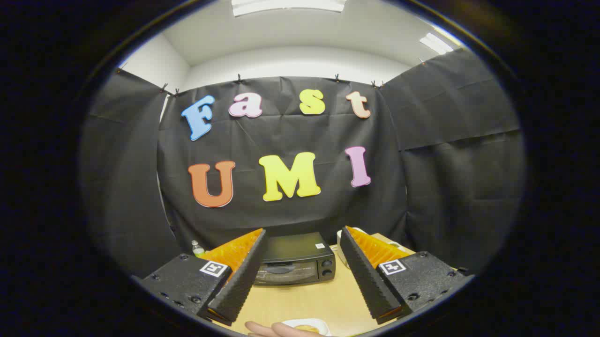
1. Of the two, the green label seen at (197,251) and the point at (288,76), which one is farther back? Reply in plain English.
Between the green label seen at (197,251) and the point at (288,76), the more distant from the lens is the point at (288,76).
2. Which is further into the scene, the point at (220,244) or the black toaster oven seen at (296,260)? Reply in plain English.
Between the black toaster oven seen at (296,260) and the point at (220,244), the one that lies farther from the camera is the point at (220,244).
3. How far back from the lens is the point at (209,100)? I need it in m. No need to be exact. Reply in plain English.
The estimated depth of the point at (209,100) from the camera is 0.84 m.
4. the depth at the point at (178,129)? I need it in m. No need to be exact. Reply in plain English.
Seen from the camera, the point at (178,129) lies at a depth of 0.76 m.
5. Estimate the camera's range to the point at (347,192). I need it in m. No need to be exact. Reply in plain English.
The point at (347,192) has a depth from the camera of 0.93 m.
6. How far off is the point at (280,195) from whoever took this picture? I need it in m. No need to be exact. Reply in plain English.
In camera coordinates, the point at (280,195) has a depth of 0.87 m.
